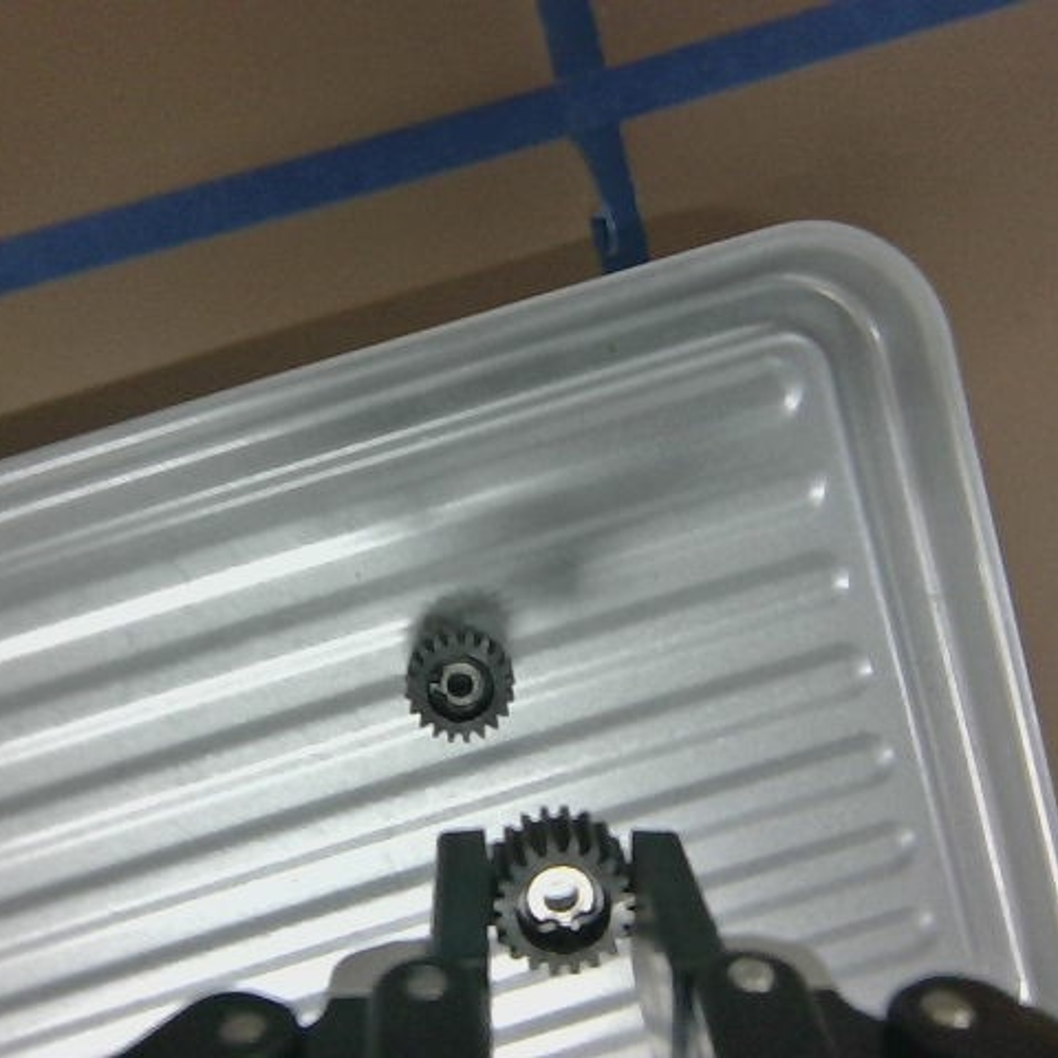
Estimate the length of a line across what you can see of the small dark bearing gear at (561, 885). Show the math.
Real span ≈ 2.3 cm
Edge pixels: (557, 813), (567, 971)
Apparent span = √((567 − 557)² + (971 − 813)²) = 158 px
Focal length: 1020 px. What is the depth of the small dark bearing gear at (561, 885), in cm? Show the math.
Depth = focal length × real span ÷ apparent span = 1020 × 2.3 ÷ 158 = 14.8 cm
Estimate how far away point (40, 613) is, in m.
0.200
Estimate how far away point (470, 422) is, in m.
0.200
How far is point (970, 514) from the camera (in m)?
0.202
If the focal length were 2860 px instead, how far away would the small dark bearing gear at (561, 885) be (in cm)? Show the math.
Depth = focal length × real span ÷ apparent span = 2860 × 2.3 ÷ 158 = 41.6 cm
